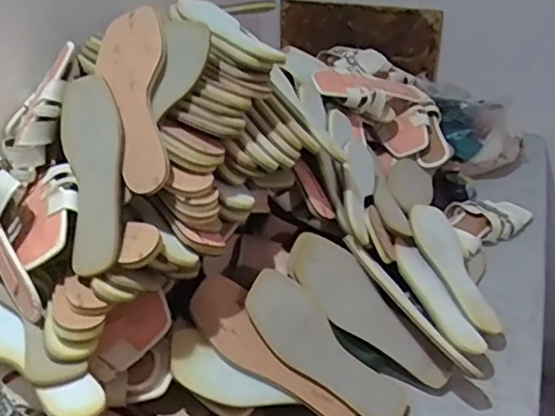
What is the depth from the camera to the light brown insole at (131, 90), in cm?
66.3
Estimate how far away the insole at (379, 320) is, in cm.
75.5
